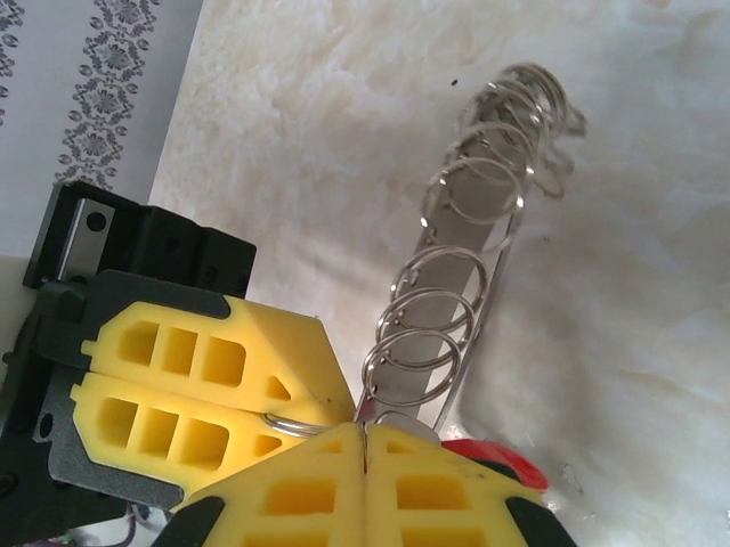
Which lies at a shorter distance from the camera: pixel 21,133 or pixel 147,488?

pixel 147,488

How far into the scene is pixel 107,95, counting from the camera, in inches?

about 23.6 inches

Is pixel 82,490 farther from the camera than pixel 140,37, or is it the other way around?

pixel 140,37

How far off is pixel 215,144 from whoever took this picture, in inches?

about 18.6 inches

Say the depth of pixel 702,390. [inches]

about 5.7 inches

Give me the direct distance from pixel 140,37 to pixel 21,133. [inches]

about 7.8 inches

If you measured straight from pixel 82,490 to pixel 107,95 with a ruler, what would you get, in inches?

about 24.5 inches

